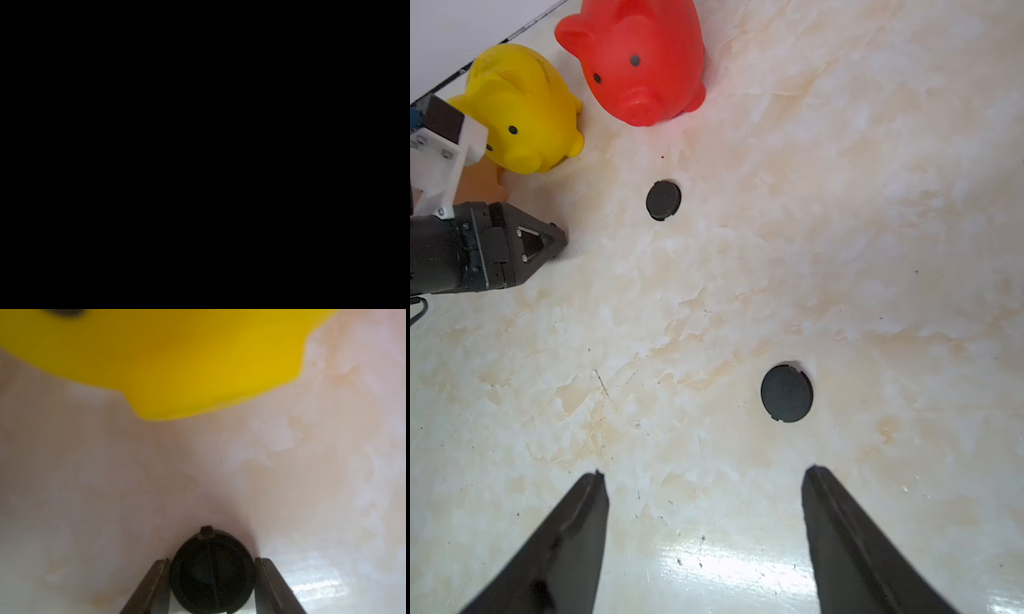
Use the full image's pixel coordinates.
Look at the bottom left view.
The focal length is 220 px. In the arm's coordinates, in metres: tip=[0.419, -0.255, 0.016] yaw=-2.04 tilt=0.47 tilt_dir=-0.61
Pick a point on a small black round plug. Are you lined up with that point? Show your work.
Small black round plug: at (212, 581)
Going straight down, the gripper lands at: (209, 573)
Gap right in the image ≈ 0.000 m
Gap up in the image ≈ -0.001 m
Image right, in the arm's axes = (cos(yaw), sin(yaw)) = (cos(-2.04), sin(-2.04)) = (-0.452, -0.892)
Image up, in the arm's axes = (-sin(yaw), cos(yaw)) = (0.892, -0.452)
Move = gap right · image right + gap up · image up = 0.000 · (-0.452, -0.892) + (-0.001) · (0.892, -0.452) = (-0.001, 0.000) m
Goal = tip + move = (0.419, -0.255) + (-0.001, 0.000) = (0.418, -0.255) m
Length of the move = √((-0.001)² + 0.000²) = 0.001 m
Lined up (within 0.02 m)? 0.001 < 0.02, so yes
